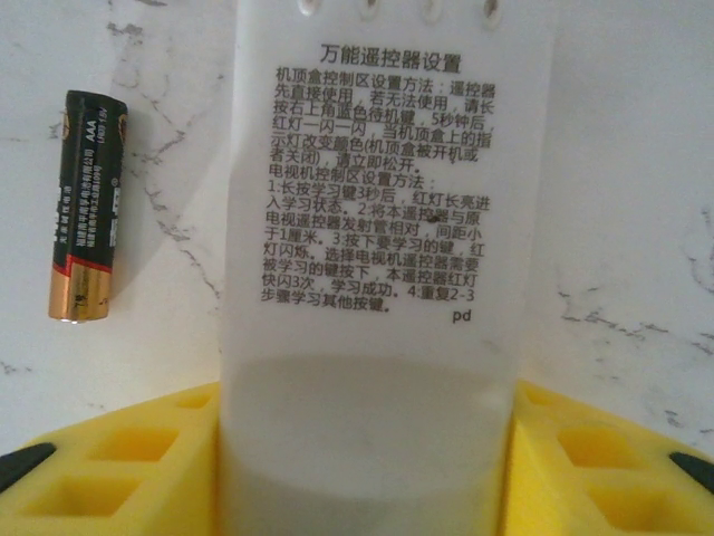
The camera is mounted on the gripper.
Depth estimate for point x=191, y=117, please. Measure in millimetres. A rough figure will do.
Close to 87 millimetres.
i need the depth for point x=599, y=154
Measure in millimetres. A rough figure will do.
It's about 87 millimetres away.
In this picture, how far from the camera is the marble table near x=636, y=168 (millimetres)? A rough figure will do.
About 87 millimetres from the camera.
point x=40, y=260 or the remote near x=379, y=223 nearer to camera
The closer one is the remote near x=379, y=223.
Estimate how far from the lens point x=289, y=210 is. Measure in millimetres. A rough figure will do.
Depth: 65 millimetres.
I want the depth gap: how far behind point x=192, y=450 is point x=665, y=287 (millimetres)? A rough figure will do.
Estimated 27 millimetres.
